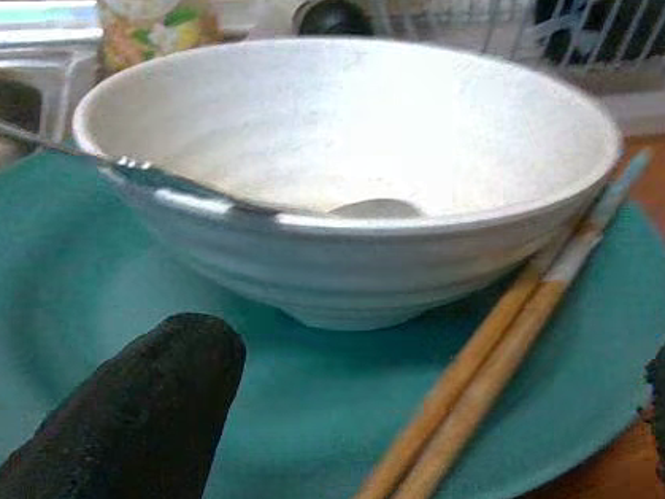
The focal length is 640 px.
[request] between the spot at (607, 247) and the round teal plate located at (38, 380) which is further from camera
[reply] The spot at (607, 247) is farther.
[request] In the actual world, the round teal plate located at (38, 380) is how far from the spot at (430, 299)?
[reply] Close to 10.4 centimetres.
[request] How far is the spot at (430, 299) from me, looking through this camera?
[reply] 16.6 centimetres, roughly.
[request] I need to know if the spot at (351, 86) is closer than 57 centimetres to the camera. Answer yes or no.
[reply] yes
